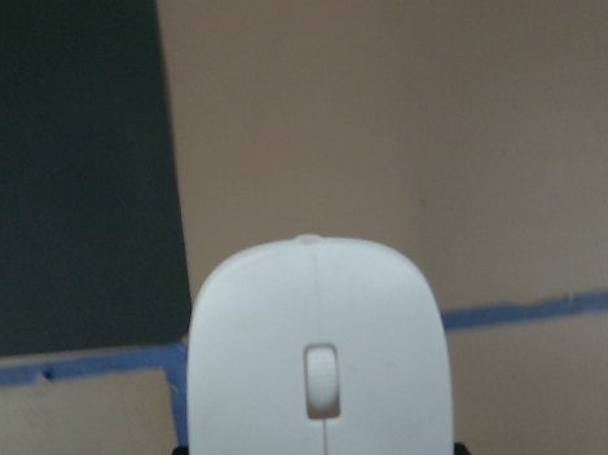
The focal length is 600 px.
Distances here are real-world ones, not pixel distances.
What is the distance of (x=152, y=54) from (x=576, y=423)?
0.855 ft

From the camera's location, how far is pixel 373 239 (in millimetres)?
271

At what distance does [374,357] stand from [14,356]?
201 millimetres

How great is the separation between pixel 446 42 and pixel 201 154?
113 millimetres

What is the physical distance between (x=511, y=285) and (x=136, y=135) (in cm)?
18.0

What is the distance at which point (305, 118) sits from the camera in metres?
0.259

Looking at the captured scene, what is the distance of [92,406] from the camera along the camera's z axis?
271mm

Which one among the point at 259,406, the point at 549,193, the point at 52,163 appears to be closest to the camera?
the point at 259,406

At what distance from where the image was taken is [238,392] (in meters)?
0.126

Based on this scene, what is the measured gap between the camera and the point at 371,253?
0.130 meters

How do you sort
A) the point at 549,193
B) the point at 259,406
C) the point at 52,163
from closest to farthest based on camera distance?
the point at 259,406, the point at 52,163, the point at 549,193

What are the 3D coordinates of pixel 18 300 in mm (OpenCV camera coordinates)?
(-126, 32, 259)

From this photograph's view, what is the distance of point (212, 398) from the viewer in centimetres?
12.6

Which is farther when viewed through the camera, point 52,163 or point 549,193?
point 549,193

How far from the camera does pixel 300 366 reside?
4.99 inches

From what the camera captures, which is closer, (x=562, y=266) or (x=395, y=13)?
(x=395, y=13)

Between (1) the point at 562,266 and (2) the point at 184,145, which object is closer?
(2) the point at 184,145

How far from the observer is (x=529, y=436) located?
0.964 ft

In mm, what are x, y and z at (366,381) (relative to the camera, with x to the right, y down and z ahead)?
(13, 33, 128)

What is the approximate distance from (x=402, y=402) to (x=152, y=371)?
0.556 ft

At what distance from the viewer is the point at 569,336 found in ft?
0.942

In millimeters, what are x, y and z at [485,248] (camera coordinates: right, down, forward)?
(82, 10, 276)

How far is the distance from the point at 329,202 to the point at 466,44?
0.286 feet
